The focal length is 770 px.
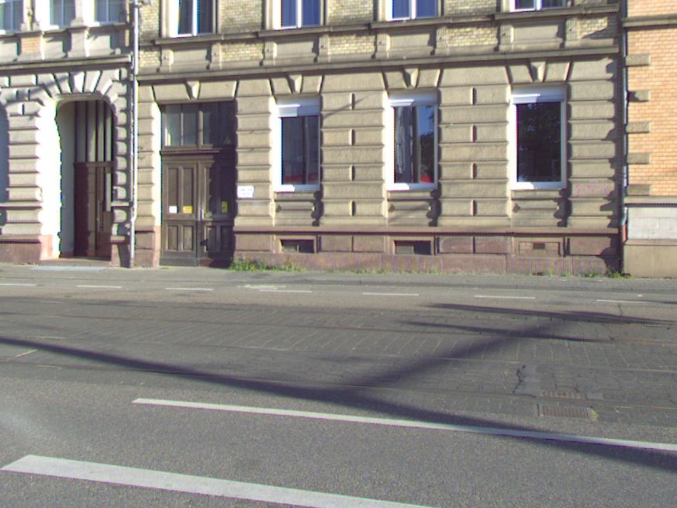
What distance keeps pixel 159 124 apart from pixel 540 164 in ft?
34.9

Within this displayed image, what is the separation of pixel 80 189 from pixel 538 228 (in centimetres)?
1174

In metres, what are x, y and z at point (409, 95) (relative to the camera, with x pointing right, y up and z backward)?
(1.53, 3.41, -17.00)

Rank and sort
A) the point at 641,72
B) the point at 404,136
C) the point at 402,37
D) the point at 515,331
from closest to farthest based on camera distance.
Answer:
the point at 515,331 → the point at 641,72 → the point at 402,37 → the point at 404,136

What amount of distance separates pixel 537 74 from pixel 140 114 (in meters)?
9.16

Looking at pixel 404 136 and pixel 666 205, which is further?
pixel 404 136

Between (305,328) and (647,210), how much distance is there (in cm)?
894

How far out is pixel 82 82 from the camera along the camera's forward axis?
18627mm

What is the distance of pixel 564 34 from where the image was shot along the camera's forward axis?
1596cm

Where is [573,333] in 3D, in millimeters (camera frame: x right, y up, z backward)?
(2735, -884, -9366)

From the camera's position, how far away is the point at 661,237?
1561cm

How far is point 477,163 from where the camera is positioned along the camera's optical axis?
16.5m

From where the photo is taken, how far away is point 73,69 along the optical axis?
18.7 meters

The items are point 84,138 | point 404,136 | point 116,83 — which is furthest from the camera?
point 404,136

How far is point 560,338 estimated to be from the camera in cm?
907

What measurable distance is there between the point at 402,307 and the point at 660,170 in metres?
6.90

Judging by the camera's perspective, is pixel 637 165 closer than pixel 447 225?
Yes

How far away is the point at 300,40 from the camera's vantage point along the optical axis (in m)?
17.4

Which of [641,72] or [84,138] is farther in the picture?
[84,138]

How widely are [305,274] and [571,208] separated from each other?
5671 mm

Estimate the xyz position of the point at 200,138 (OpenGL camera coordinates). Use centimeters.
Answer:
(-331, 269, -1826)

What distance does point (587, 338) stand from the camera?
9070 mm

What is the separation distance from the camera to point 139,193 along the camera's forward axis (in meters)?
18.4
